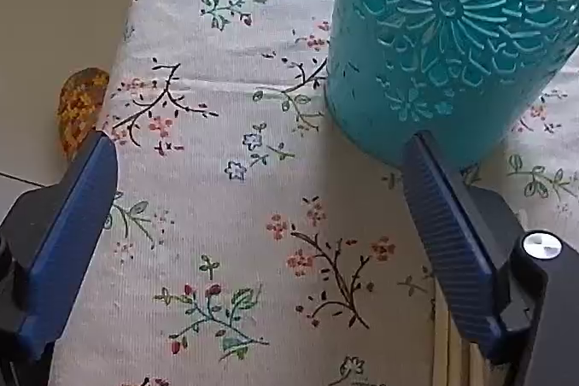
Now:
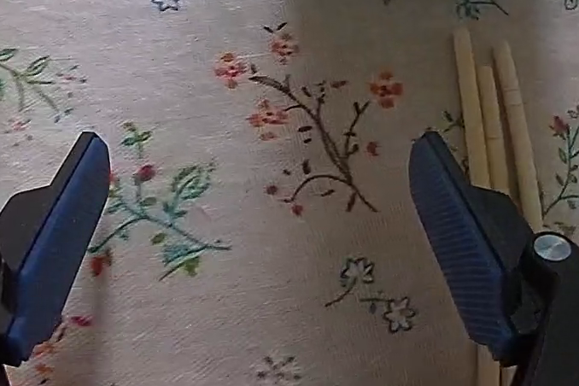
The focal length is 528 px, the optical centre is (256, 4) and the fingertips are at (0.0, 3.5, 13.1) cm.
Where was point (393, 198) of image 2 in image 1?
[380, 321]
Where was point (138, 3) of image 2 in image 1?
[214, 171]
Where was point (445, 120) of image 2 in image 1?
[422, 272]
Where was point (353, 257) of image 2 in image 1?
[350, 356]
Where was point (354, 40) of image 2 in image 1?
[365, 213]
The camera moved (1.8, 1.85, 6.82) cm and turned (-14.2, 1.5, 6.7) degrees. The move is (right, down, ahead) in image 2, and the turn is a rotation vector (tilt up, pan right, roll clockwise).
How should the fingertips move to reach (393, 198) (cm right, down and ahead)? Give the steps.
Same point in image 1: (380, 321)
Lens distortion: too large to triangulate
Depth by eye ≈ 12.8 cm
Right of the camera ≈ 3.6 cm
Down from the camera ≈ 5.1 cm
Offset = (right, down, depth) - fingertips = (3.6, 5.1, 12.8) - (0.0, 3.5, 13.1) = (3.6, 1.6, -0.3) cm
Between the fingers? maybe
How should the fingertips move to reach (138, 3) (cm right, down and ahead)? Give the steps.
Same point in image 1: (214, 171)
Lens distortion: small
With the camera's turn undone = (214, 171) rotated by (14.2, -1.5, -6.7) degrees = (214, 40)
Shift in x = 214 - 138 = 76 px
Pixels from centre = 214 - 256 = -42 px
Depth = (focal length * move right - pixels from centre * move ahead) / shift = (528 * 1.8 - (-42) * 6.82) / 76 = (950.4 - (-286.44)) / 76 = 1236.84 / 76 = 16.3 cm
Right of the camera = (x - centre x) * depth / focal length = (138 - 256) * 16.3 / 528 = -3.6 cm
Down from the camera = (y - centre y) * depth / focal length = (3 - 4) * 16.3 / 528 = 0.0 cm
Offset = (right, down, depth) - fingertips = (-3.6, 0.0, 16.3) - (0.0, 3.5, 13.1) = (-3.6, -3.5, 3.2) cm
Between the fingers? no
